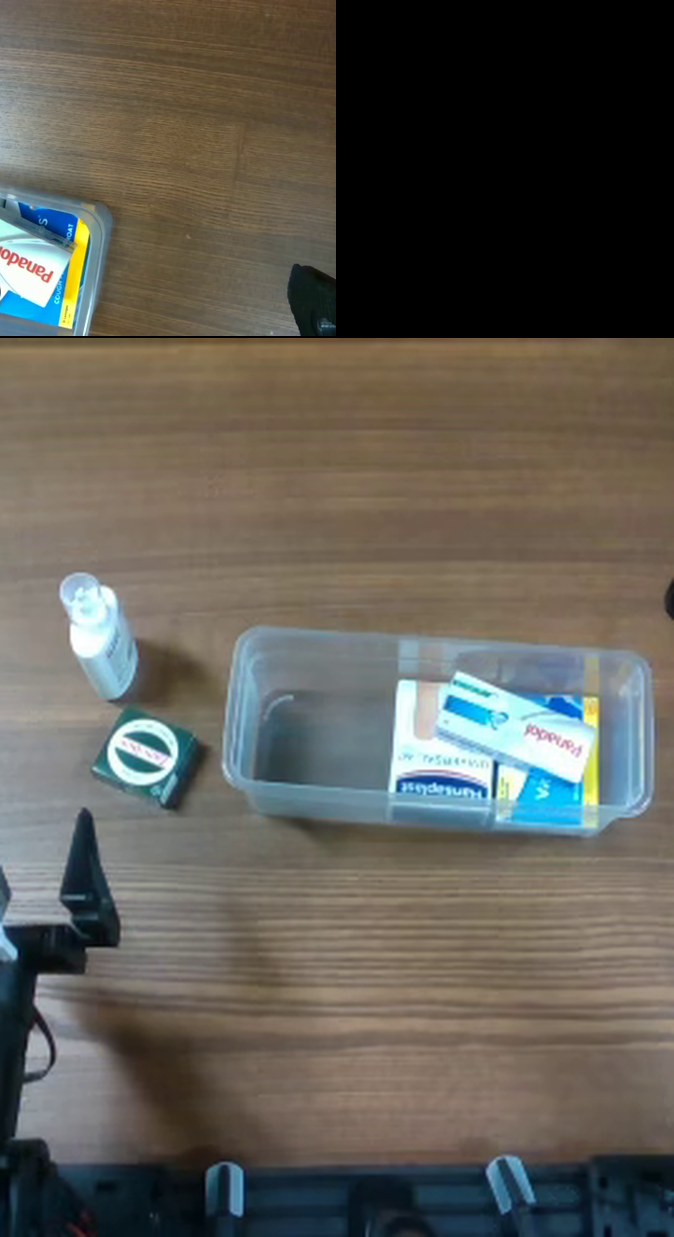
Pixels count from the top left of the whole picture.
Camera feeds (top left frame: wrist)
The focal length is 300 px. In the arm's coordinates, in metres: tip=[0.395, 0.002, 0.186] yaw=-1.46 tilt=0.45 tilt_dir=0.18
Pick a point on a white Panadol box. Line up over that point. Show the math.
White Panadol box: pixel (24, 269)
Going straight down, the gripper lands at: (158, 207)
Offset right in the image ≈ -0.103 m
Offset up in the image ≈ -0.042 m
Image right, in the arm's axes = (cos(yaw), sin(yaw)) = (cos(-1.46), sin(-1.46)) = (0.111, -0.994)
Image up, in the arm's axes = (-sin(yaw), cos(yaw)) = (0.994, 0.111)
Move = offset right × image right + offset up × image up = -0.103 × (0.111, -0.994) + (-0.042) × (0.994, 0.111) = (-0.053, 0.098) m
Goal = tip + move = (0.395, 0.002) + (-0.053, 0.098) = (0.342, 0.100) m
Distance to move = √((-0.053)² + 0.098²) = 0.111 m
Lined up already (within 0.02 m)? 0.111 ≥ 0.02, so no
